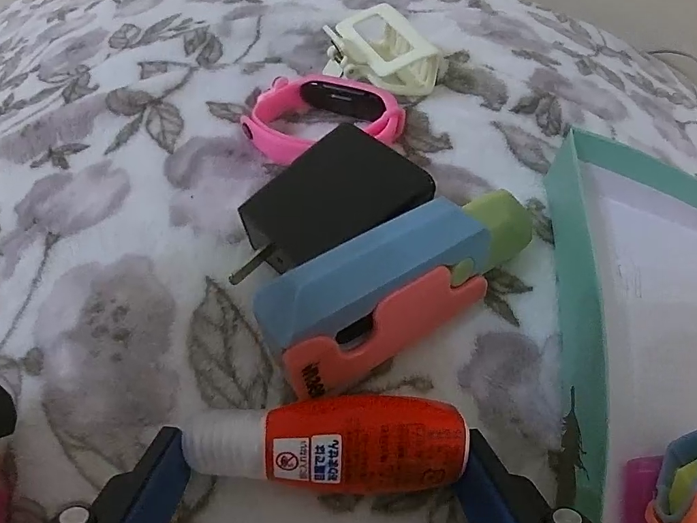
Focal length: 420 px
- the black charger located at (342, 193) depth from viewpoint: 12.3 cm.
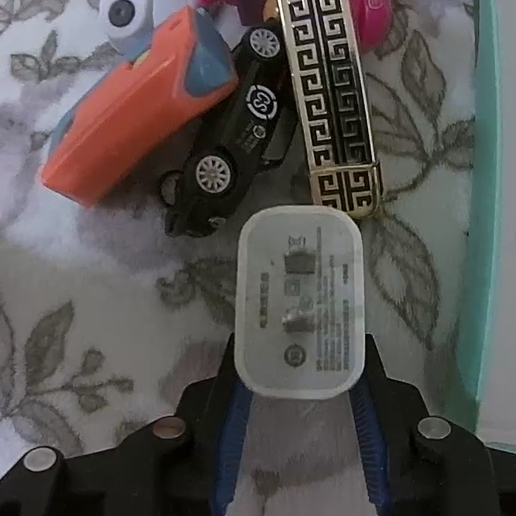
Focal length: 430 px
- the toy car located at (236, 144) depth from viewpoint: 11.4 cm.
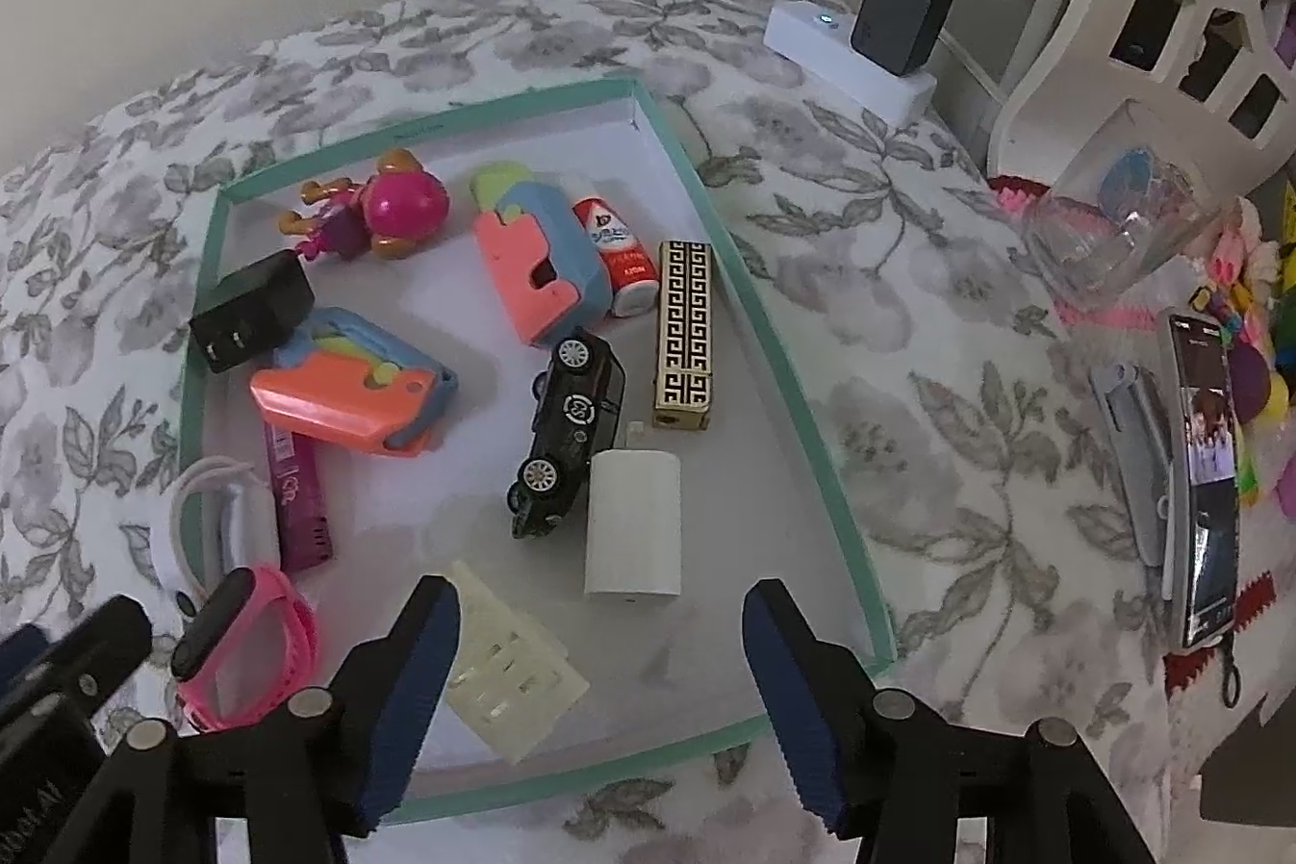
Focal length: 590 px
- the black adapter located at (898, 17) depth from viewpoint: 24.5 cm.
